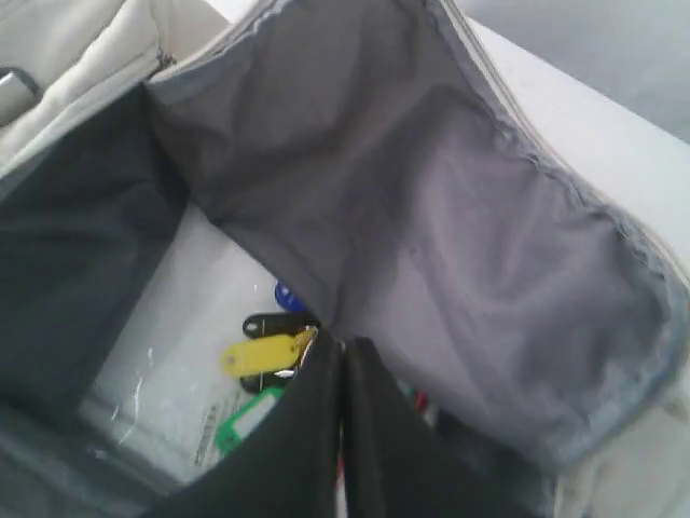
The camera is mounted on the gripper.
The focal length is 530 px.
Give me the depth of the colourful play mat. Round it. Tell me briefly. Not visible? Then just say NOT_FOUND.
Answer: NOT_FOUND
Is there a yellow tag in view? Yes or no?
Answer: yes
